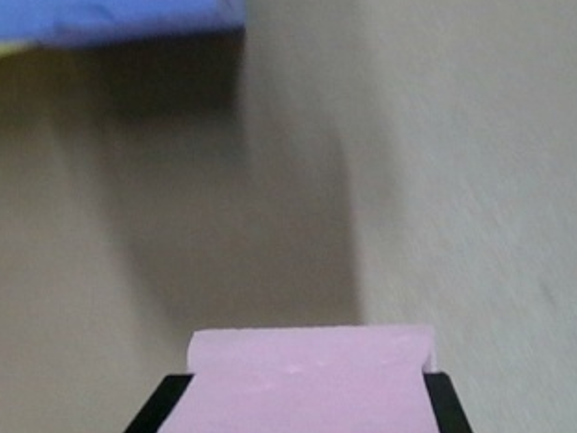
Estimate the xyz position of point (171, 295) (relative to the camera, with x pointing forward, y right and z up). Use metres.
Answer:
(0.247, -0.038, -0.026)

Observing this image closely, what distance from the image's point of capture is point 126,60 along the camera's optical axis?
23.3cm

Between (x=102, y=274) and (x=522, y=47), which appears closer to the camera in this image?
(x=522, y=47)

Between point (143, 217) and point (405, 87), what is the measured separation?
96 mm

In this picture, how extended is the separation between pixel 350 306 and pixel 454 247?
0.131 ft

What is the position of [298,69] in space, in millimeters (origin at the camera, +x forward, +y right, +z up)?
(230, 4, 48)

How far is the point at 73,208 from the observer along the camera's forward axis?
244mm

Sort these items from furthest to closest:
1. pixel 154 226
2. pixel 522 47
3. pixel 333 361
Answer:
pixel 154 226
pixel 522 47
pixel 333 361

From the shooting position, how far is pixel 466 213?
235 mm

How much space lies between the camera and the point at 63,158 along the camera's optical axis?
241mm

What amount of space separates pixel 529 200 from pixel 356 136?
0.062 m

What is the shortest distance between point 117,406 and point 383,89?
140mm

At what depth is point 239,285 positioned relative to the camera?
245 millimetres

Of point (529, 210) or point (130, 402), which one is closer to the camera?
point (529, 210)

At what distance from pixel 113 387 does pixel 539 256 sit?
5.91 inches

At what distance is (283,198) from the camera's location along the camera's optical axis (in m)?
0.238

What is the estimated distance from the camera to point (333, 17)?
0.740ft

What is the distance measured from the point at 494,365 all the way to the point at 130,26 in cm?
16.1

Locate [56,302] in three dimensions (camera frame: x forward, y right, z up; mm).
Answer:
(250, -77, -28)

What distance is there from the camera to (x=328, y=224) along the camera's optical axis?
0.784 ft

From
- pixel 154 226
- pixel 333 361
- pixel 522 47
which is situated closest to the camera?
pixel 333 361

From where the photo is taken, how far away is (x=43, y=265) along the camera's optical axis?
24.8cm

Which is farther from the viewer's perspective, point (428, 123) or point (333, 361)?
point (428, 123)
